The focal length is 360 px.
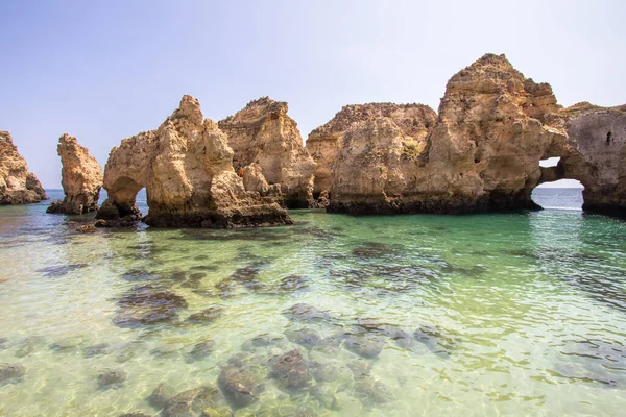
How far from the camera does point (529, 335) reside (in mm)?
6293

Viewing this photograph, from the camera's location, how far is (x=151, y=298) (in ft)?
27.2

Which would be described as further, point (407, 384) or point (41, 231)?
point (41, 231)

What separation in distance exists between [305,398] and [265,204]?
1843 cm

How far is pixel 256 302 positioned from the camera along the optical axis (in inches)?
316

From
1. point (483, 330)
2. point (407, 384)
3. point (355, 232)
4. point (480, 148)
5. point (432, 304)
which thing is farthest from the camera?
point (480, 148)

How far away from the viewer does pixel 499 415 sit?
428 cm

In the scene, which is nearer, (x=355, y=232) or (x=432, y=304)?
(x=432, y=304)

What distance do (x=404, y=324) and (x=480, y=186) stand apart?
25.8 meters

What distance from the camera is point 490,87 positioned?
29.6 metres

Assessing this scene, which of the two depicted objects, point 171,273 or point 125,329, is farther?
point 171,273

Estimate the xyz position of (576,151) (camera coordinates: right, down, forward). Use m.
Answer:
(21.62, -4.67, 29.81)

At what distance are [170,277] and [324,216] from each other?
1994 cm

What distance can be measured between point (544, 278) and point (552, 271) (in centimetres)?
111

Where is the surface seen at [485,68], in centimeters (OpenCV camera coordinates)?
(1428, -1161, 3005)

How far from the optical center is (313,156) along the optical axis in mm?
48562

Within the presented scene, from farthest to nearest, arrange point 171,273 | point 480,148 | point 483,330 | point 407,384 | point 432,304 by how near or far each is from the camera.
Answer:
point 480,148
point 171,273
point 432,304
point 483,330
point 407,384

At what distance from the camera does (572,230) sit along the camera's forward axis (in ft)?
64.5

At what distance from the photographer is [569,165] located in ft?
102

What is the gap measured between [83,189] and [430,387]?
40.1 m

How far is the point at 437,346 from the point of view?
19.5ft

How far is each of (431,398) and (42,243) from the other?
18.4 metres

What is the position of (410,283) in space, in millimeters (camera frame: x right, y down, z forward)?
(2549, 1950, 9492)
